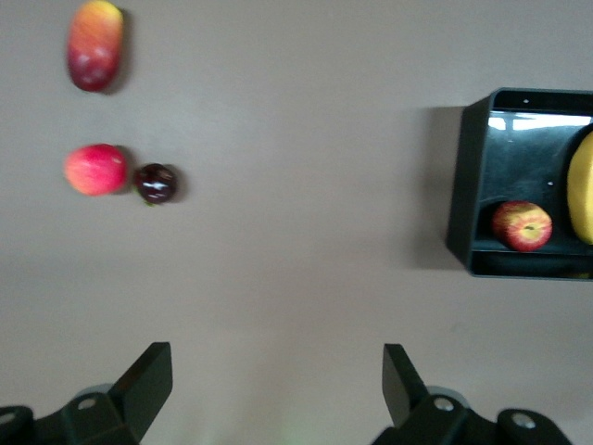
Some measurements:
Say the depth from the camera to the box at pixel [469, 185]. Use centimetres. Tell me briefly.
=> Roughly 48.8 cm.
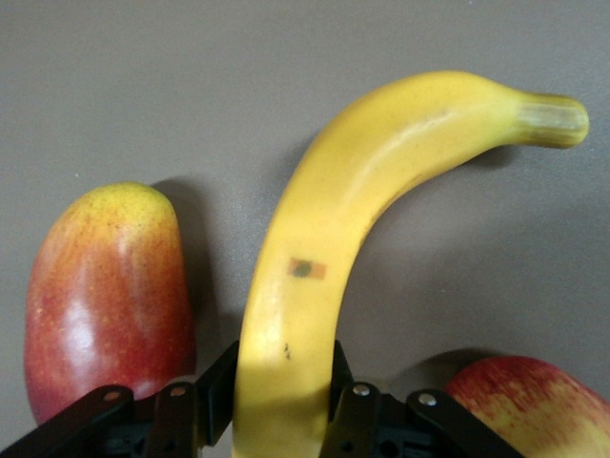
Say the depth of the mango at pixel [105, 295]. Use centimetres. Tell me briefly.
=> Roughly 13.3 cm.
